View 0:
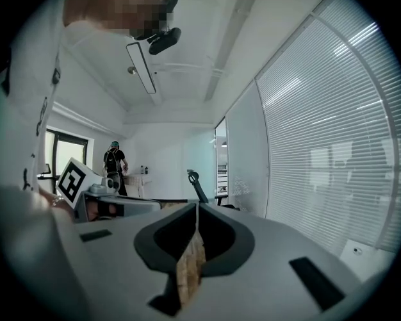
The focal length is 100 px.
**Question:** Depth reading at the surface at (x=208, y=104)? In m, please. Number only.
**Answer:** 3.11

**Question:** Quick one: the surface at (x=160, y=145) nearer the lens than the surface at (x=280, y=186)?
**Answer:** No.

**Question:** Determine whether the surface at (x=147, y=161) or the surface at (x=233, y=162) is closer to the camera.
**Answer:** surface at (x=233, y=162)

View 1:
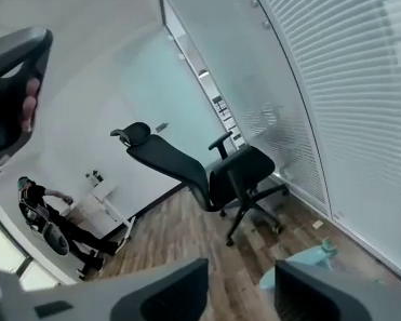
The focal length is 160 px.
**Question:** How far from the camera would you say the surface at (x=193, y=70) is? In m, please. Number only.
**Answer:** 2.35

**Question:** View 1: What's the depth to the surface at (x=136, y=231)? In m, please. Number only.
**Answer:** 2.32

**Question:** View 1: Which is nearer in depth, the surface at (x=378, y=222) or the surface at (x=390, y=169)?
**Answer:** surface at (x=390, y=169)

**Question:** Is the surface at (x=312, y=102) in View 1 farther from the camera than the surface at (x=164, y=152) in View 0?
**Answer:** No.

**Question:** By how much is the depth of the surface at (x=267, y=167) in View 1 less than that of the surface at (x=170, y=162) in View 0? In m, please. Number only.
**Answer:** 1.81

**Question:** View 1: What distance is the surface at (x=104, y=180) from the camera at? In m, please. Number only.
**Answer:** 2.53

